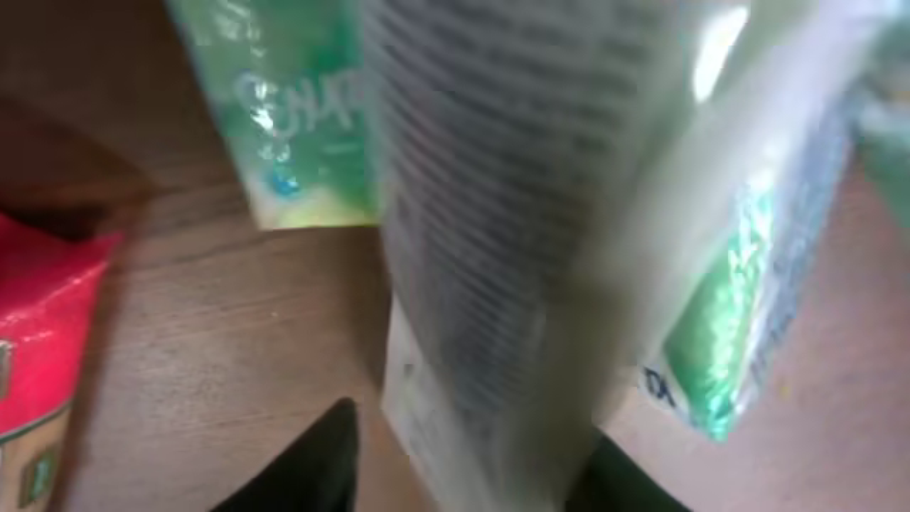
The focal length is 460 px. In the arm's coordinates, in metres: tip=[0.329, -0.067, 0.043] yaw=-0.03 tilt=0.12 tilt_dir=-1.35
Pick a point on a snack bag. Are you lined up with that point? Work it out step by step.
Snack bag: pixel (51, 269)
Going straight down, the gripper lands at: (446, 282)
Offset right in the image ≈ -0.104 m
Offset up in the image ≈ 0.013 m
Image right, in the arm's axes = (cos(yaw), sin(yaw)) = (cos(-0.03), sin(-0.03)) = (1.000, -0.030)
Image up, in the arm's axes = (-sin(yaw), cos(yaw)) = (0.030, 1.000)
Move = offset right × image right + offset up × image up = -0.104 × (1.000, -0.030) + 0.013 × (0.030, 1.000) = (-0.104, 0.016) m
New position = tip + move = (0.329, -0.067) + (-0.104, 0.016) = (0.225, -0.051) m
Length of the move = √((-0.104)² + 0.016²) = 0.105 m
Lined up (within 0.02 m)? 0.105 ≥ 0.02, so no
